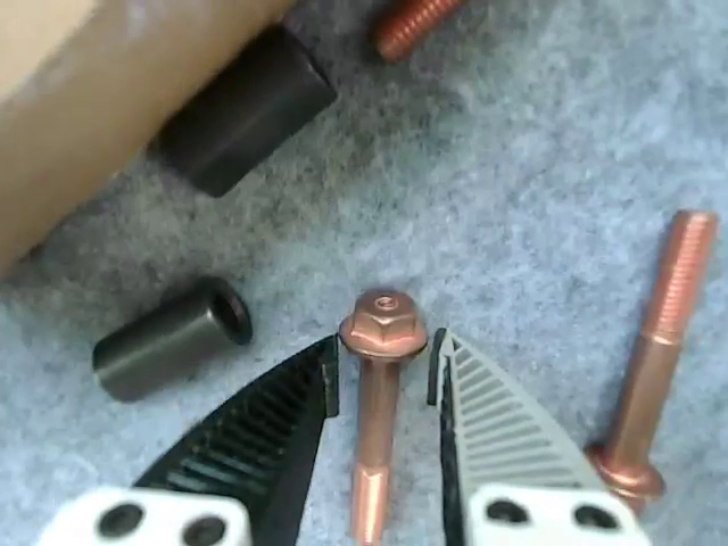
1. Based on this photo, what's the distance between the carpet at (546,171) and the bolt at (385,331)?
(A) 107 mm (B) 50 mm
B
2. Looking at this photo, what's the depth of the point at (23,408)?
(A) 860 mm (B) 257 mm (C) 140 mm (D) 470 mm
C
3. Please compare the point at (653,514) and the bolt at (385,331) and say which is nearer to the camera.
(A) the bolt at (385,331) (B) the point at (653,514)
A
